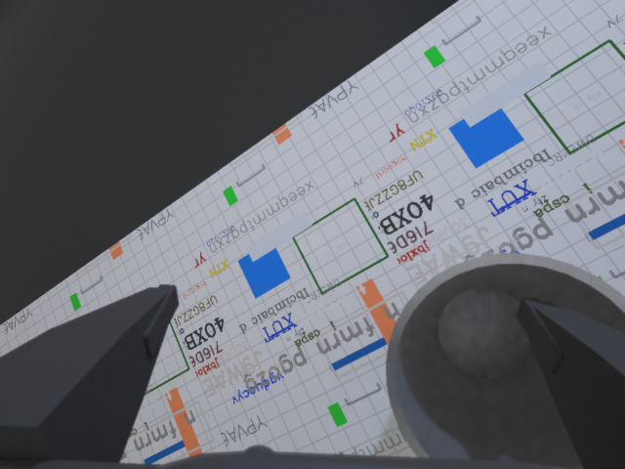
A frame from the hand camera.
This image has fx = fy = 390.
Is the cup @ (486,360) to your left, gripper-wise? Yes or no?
no
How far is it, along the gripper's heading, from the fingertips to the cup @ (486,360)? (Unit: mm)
52 mm
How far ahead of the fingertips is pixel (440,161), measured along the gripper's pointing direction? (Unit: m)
0.119 m
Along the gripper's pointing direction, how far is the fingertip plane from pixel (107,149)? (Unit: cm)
19.6 cm
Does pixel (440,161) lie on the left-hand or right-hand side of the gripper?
right
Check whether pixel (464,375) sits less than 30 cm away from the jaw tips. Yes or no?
yes
